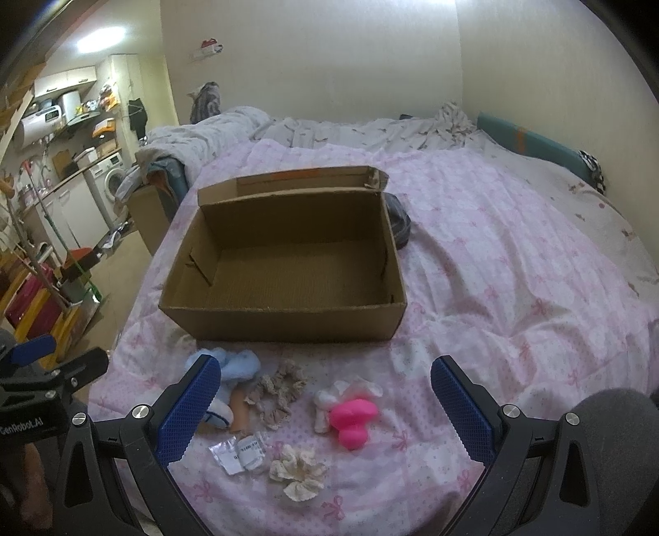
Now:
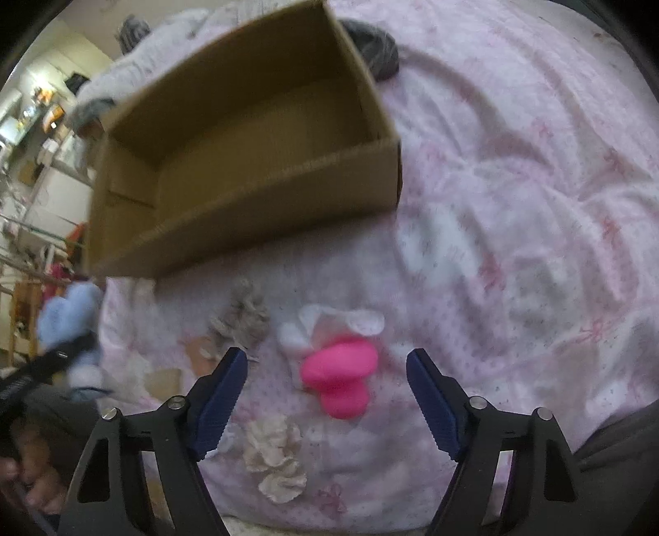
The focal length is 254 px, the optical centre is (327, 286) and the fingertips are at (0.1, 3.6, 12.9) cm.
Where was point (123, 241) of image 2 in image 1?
[189, 301]
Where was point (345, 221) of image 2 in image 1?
[359, 342]
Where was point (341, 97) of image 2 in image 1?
[364, 257]
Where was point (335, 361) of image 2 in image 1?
[357, 406]
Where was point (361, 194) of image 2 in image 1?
[373, 329]
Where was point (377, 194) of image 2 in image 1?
[383, 330]
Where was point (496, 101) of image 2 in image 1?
[465, 274]
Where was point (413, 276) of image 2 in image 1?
[399, 374]
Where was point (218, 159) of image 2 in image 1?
[275, 273]
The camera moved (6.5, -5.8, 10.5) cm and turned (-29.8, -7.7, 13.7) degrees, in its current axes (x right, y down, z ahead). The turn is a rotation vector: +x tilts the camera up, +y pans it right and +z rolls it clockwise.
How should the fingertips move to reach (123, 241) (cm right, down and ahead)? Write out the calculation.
In image 1: (189, 301)
Lens distortion: too large to triangulate
Depth by eye ≈ 21.2 cm
Right of the camera ≈ -22.7 cm
Down from the camera ≈ -4.9 cm
Offset = (right, down, depth) − fingertips = (-22.7, -4.9, 21.2) − (0.1, 3.6, 12.9) = (-22.8, -8.5, 8.3) cm
Between the fingers? no
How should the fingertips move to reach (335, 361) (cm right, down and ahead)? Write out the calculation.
In image 1: (357, 406)
Lens distortion: too large to triangulate
Depth by eye ≈ 12.3 cm
Right of the camera ≈ 0.4 cm
Down from the camera ≈ 3.8 cm
Offset = (right, down, depth) − fingertips = (0.4, 3.8, 12.3) − (0.1, 3.6, 12.9) = (0.3, 0.2, -0.6) cm
Between the fingers? yes
